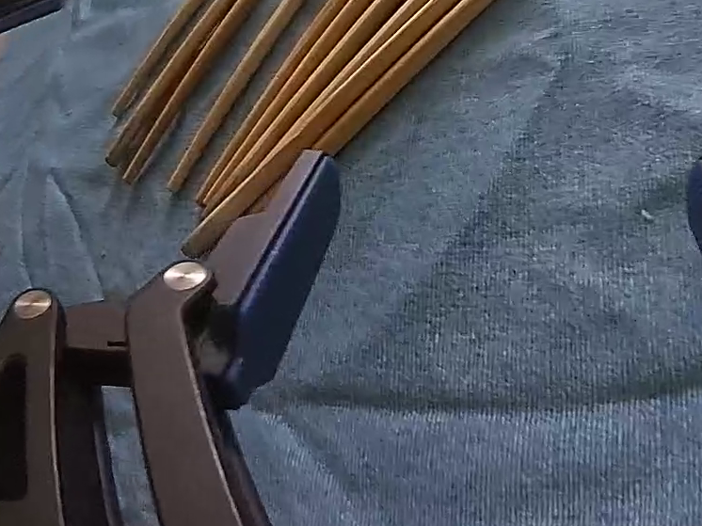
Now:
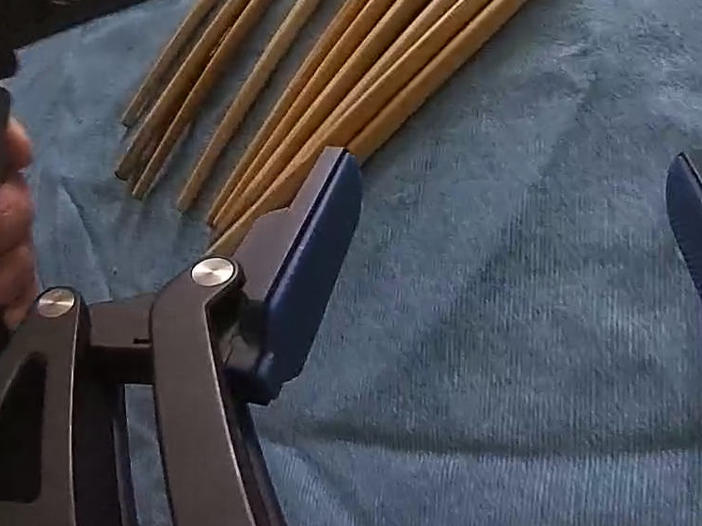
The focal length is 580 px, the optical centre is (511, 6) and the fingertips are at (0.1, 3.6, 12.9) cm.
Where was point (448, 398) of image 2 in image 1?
[430, 356]
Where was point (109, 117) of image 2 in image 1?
[99, 109]
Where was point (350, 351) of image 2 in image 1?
[335, 317]
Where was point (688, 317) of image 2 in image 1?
[655, 273]
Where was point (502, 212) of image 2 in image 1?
[479, 180]
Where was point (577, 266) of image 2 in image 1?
[550, 227]
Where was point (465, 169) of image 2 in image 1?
[445, 144]
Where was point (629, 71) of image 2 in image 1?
[596, 51]
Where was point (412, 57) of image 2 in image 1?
[393, 45]
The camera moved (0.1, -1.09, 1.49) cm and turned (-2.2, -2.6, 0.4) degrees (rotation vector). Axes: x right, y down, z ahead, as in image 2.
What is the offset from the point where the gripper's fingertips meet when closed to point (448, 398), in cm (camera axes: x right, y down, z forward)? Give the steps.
Same point in image 1: (430, 356)
Lens distortion: too large to triangulate
Estimated depth ≈ 12.0 cm
Right of the camera ≈ -1.6 cm
Down from the camera ≈ 9.8 cm
From the fingertips = (right, down, depth) − fingertips = (-1.6, 9.8, 12.0) − (0.1, 3.6, 12.9) = (-1.7, 6.2, -0.9) cm
Between the fingers? no
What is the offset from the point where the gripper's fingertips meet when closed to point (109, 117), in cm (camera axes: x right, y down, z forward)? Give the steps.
Same point in image 1: (99, 109)
Lens distortion: too large to triangulate
Estimated depth ≈ 23.9 cm
Right of the camera ≈ -20.5 cm
Down from the camera ≈ 5.6 cm
From the fingertips = (right, down, depth) − fingertips = (-20.5, 5.6, 23.9) − (0.1, 3.6, 12.9) = (-20.6, 2.0, 11.0) cm
Between the fingers? no
